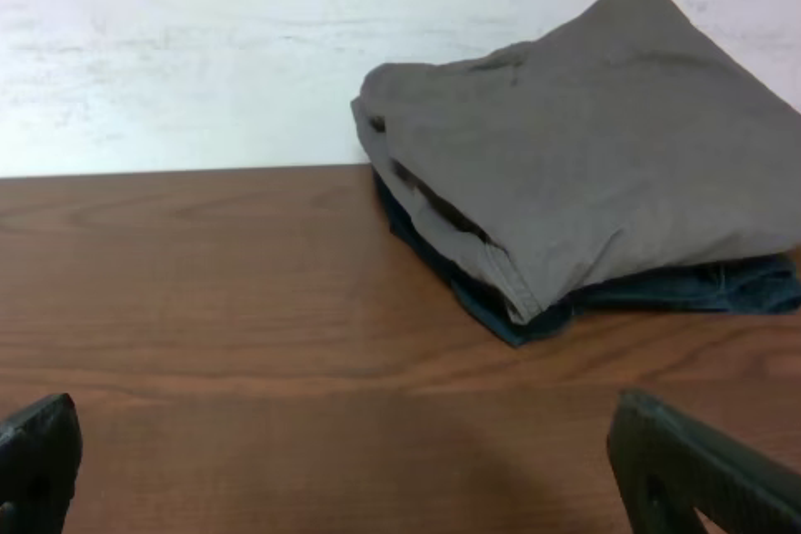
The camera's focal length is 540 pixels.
Is the target, the navy garment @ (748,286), left or right of where the fingers are? -> Right
Is the target, the grey fabric @ (594,158), left or right of where the fingers are? -> Right
Advance the TCP 10 cm along its approach direction: would it remain short of the navy garment? Answer yes or no. -> Yes
